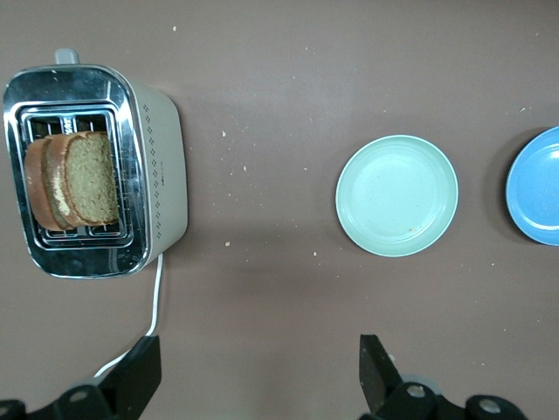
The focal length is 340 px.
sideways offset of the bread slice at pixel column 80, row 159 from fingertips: left by 20.8 cm
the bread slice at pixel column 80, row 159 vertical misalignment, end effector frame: up by 10.3 cm
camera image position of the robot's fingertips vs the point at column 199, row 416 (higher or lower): higher
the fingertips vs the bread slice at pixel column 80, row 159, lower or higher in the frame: lower
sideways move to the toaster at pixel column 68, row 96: left by 22.7 cm
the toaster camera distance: 37.2 cm
